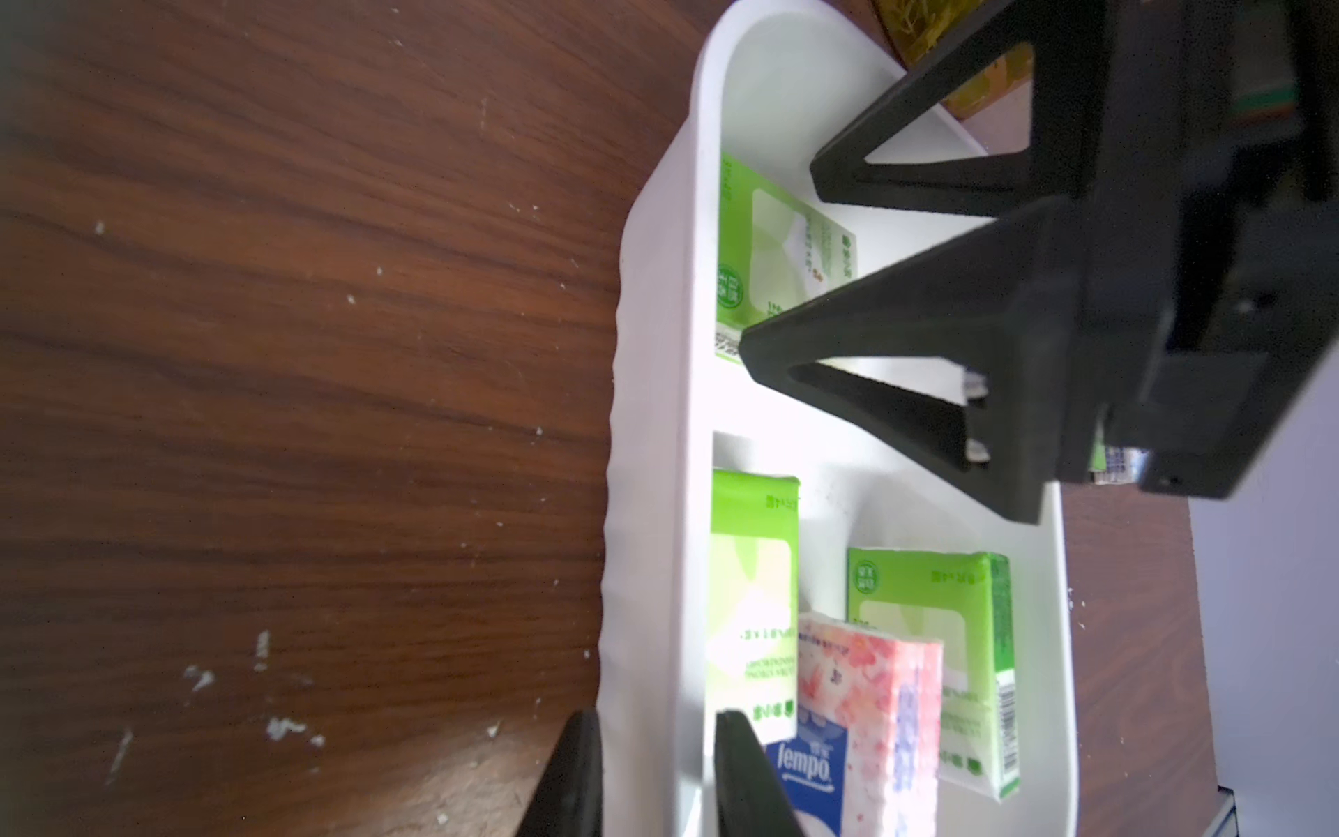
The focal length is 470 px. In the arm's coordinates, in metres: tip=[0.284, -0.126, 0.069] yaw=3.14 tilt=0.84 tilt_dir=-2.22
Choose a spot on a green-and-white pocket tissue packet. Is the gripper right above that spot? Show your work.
Green-and-white pocket tissue packet: pixel (755, 503)
Where the gripper would land: (665, 717)
Gap right in the image ≈ 0.041 m
Gap up in the image ≈ 0.043 m
Image right, in the arm's axes = (cos(yaw), sin(yaw)) = (cos(3.14), sin(3.14)) = (-1.000, 0.002)
Image up, in the arm's axes = (-sin(yaw), cos(yaw)) = (-0.002, -1.000)
Move = gap right · image right + gap up · image up = 0.041 · (-1.000, 0.002) + 0.043 · (-0.002, -1.000) = (-0.041, -0.043) m
Goal = tip + move = (0.284, -0.126) + (-0.041, -0.043) = (0.243, -0.169) m
Length of the move = √((-0.041)² + (-0.043)²) = 0.059 m
Lined up (within 0.02 m)? 0.059 ≥ 0.02, so no
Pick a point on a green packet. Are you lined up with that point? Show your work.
Green packet: pixel (788, 254)
Where the gripper would land: (665, 717)
Gap right in the image ≈ 0.056 m
Gap up in the image ≈ 0.121 m
Image right, in the arm's axes = (cos(yaw), sin(yaw)) = (cos(3.14), sin(3.14)) = (-1.000, 0.002)
Image up, in the arm's axes = (-sin(yaw), cos(yaw)) = (-0.002, -1.000)
Move = gap right · image right + gap up · image up = 0.056 · (-1.000, 0.002) + 0.121 · (-0.002, -1.000) = (-0.056, -0.121) m
Goal = tip + move = (0.284, -0.126) + (-0.056, -0.121) = (0.228, -0.247) m
Length of the move = √((-0.056)² + (-0.121)²) = 0.133 m
Lined up (within 0.02 m)? 0.133 ≥ 0.02, so no
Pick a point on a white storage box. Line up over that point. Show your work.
White storage box: pixel (792, 71)
Where the gripper would land: (665, 717)
Gap right in the image ≈ 0.037 m
Gap up in the image ≈ 0.157 m
Image right, in the arm's axes = (cos(yaw), sin(yaw)) = (cos(3.14), sin(3.14)) = (-1.000, 0.002)
Image up, in the arm's axes = (-sin(yaw), cos(yaw)) = (-0.002, -1.000)
Move = gap right · image right + gap up · image up = 0.037 · (-1.000, 0.002) + 0.157 · (-0.002, -1.000) = (-0.037, -0.157) m
Goal = tip + move = (0.284, -0.126) + (-0.037, -0.157) = (0.247, -0.283) m
Length of the move = √((-0.037)² + (-0.157)²) = 0.161 m
Lined up before the move (within 0.02 m)? 0.161 ≥ 0.02, so no
